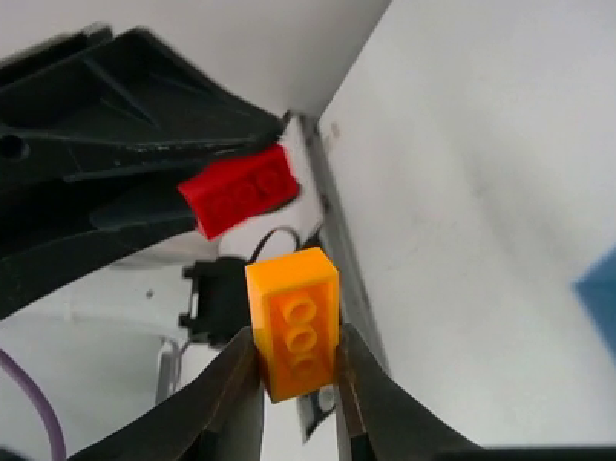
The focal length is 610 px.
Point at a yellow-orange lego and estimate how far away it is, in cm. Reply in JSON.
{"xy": [294, 285], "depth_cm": 11.3}
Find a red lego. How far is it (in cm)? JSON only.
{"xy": [239, 189], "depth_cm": 17.9}
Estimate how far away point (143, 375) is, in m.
1.155
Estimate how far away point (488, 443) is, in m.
0.414
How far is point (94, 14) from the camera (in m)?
0.663
